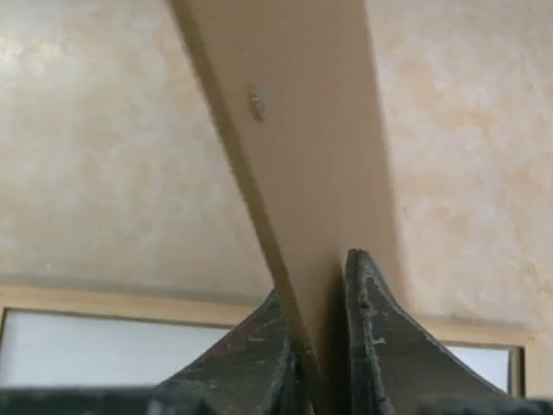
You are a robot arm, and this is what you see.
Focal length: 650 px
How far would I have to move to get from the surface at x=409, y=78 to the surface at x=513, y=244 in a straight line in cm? 18.2cm
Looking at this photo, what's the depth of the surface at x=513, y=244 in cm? 58.5cm
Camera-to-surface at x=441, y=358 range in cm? 8.7cm
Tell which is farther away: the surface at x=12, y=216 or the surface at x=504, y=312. The surface at x=504, y=312
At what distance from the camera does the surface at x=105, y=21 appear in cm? 51.0cm
